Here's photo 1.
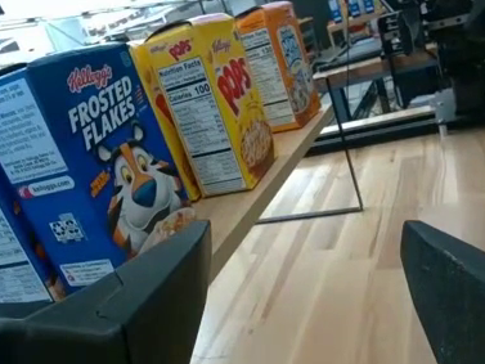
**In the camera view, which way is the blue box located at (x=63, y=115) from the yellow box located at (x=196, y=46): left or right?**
Left

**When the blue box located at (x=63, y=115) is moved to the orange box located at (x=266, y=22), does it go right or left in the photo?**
Right

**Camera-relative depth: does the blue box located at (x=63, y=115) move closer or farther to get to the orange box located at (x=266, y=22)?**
Farther

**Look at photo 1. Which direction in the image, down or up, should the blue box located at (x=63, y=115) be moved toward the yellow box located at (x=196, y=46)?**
Up

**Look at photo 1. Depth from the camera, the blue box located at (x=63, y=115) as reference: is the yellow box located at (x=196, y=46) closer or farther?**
Farther

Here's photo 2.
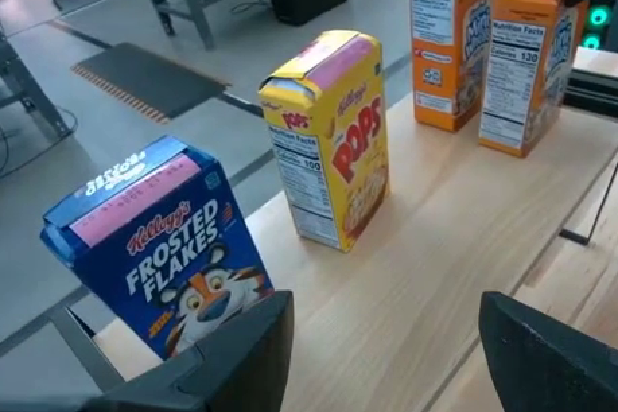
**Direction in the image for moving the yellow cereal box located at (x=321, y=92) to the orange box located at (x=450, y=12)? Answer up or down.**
Up

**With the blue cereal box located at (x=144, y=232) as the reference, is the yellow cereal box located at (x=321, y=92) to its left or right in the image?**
Right

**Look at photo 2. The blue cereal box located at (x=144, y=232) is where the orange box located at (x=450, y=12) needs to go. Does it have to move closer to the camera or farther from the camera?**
Closer

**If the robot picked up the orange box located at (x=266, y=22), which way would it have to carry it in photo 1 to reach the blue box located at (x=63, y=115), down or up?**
Down

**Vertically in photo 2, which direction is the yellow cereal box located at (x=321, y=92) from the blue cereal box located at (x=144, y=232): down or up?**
Up

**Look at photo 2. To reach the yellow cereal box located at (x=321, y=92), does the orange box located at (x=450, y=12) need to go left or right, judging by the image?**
Left

